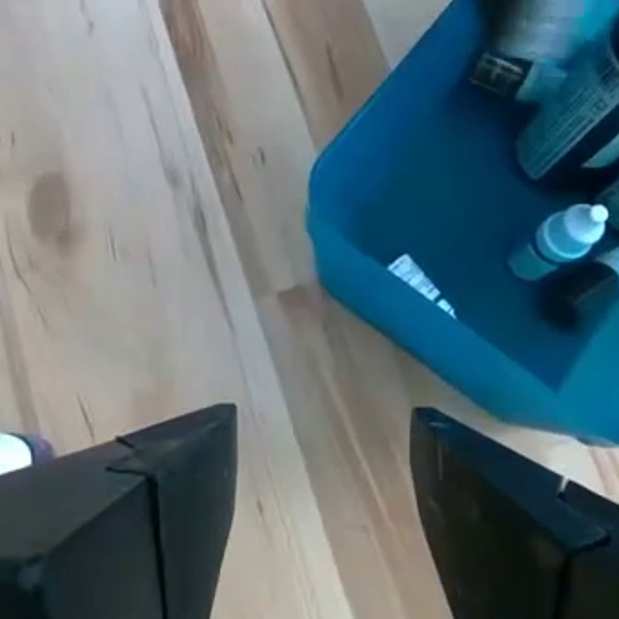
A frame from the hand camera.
<question>Is a left pan the correct fix for the teal box @ x=419, y=190 being off-centre?</question>
<answer>no</answer>
<question>Is the pixel column number of the teal box @ x=419, y=190 lower than that of the image's centre column?</question>
<answer>no</answer>
